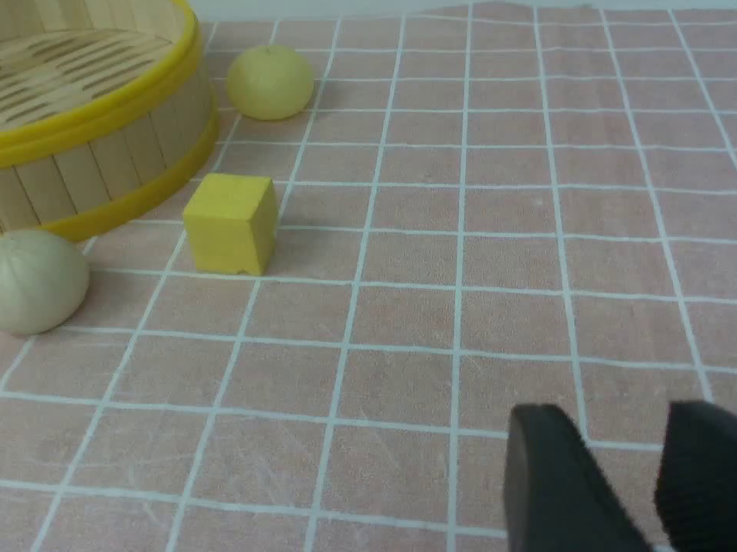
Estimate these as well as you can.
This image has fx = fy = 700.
Query: How much jaw opening does the yellow bun require?
Result: 2 inches
